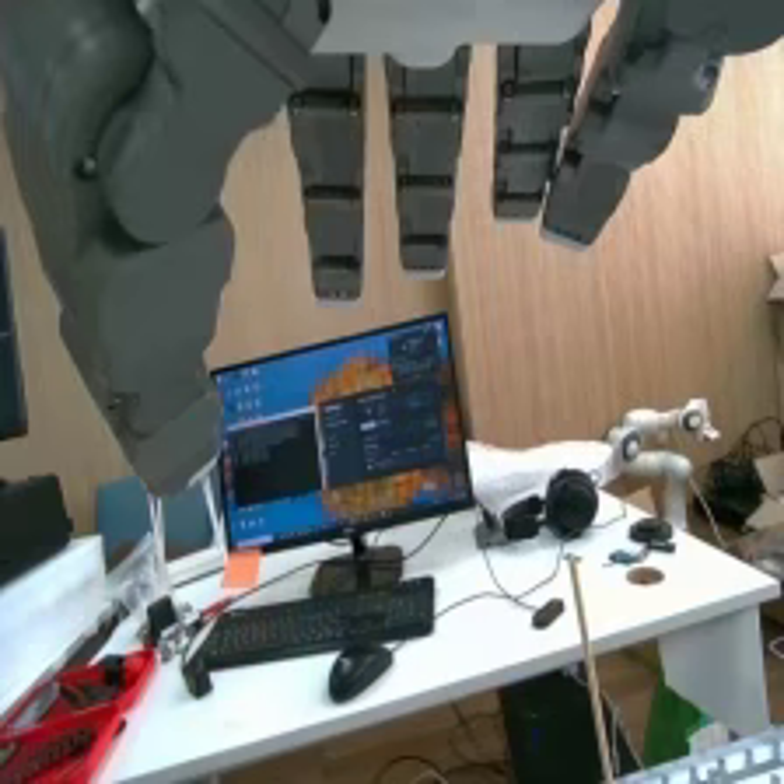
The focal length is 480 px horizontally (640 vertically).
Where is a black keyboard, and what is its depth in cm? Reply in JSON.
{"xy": [407, 610], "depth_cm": 84.0}
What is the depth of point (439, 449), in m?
1.02
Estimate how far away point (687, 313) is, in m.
2.75
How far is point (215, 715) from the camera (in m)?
0.71
